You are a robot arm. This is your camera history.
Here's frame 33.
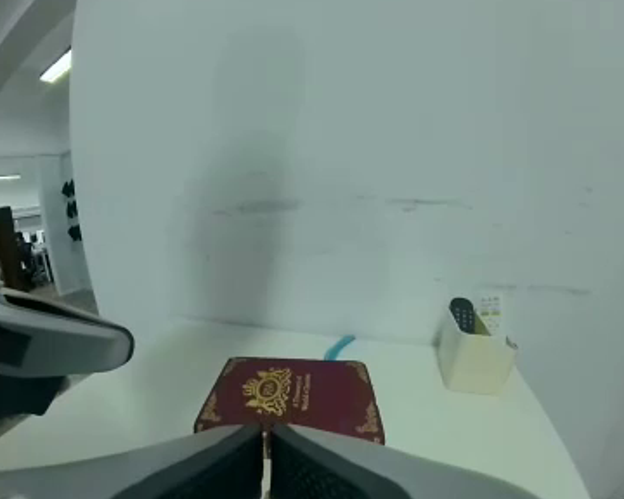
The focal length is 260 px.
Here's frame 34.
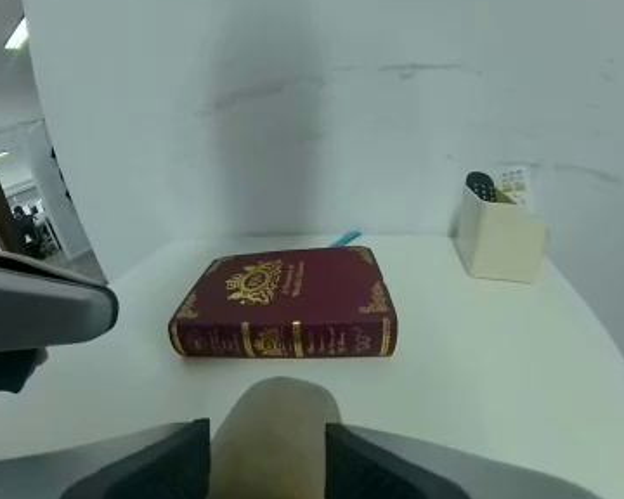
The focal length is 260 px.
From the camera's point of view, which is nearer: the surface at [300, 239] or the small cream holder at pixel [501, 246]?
The small cream holder at pixel [501, 246].
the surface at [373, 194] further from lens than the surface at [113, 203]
No.
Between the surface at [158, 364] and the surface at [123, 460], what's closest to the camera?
The surface at [123, 460].
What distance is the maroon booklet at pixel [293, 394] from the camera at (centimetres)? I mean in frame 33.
30.2cm.
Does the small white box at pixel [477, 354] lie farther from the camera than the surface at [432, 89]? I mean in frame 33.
No.
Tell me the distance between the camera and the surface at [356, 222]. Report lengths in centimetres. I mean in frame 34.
50.8cm.
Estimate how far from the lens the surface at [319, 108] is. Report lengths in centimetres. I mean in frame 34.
44.3cm.
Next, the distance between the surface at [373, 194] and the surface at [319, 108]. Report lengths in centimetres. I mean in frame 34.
17.5cm.
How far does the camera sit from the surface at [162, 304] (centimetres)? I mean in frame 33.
64.7cm.
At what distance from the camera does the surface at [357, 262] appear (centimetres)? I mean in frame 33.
52.4cm.
